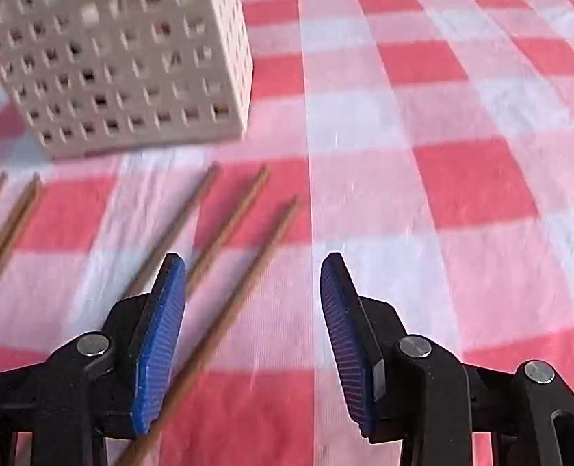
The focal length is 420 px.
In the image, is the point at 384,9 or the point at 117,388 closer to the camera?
the point at 117,388

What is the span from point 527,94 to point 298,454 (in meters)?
0.244

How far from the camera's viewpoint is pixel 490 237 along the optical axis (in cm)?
17.9

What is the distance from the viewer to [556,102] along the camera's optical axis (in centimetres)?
22.6

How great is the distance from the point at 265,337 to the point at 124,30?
15.7 centimetres

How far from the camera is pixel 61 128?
9.08 inches

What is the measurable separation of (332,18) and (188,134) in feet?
0.603

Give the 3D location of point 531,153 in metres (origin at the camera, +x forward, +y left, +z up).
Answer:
(0.204, -0.137, 0.038)

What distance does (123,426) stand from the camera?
65 millimetres

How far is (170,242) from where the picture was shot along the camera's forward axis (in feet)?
0.657

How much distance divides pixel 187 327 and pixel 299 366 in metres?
0.051

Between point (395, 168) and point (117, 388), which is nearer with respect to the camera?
point (117, 388)

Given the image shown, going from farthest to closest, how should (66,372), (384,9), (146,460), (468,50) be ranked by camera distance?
(384,9) → (468,50) → (146,460) → (66,372)

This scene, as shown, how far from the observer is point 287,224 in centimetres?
20.0

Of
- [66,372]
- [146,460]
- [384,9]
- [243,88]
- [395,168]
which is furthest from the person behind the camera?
[384,9]

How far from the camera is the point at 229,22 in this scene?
0.668 feet

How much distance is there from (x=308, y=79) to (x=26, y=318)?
0.228 metres

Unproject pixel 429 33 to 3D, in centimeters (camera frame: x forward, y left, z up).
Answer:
(29.4, -11.7, 15.3)

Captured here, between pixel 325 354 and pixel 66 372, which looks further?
pixel 325 354

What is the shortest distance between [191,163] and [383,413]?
0.629 feet

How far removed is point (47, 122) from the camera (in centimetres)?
22.5

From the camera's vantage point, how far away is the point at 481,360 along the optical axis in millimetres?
147

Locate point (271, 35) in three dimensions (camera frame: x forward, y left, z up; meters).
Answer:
(0.319, 0.011, 0.161)
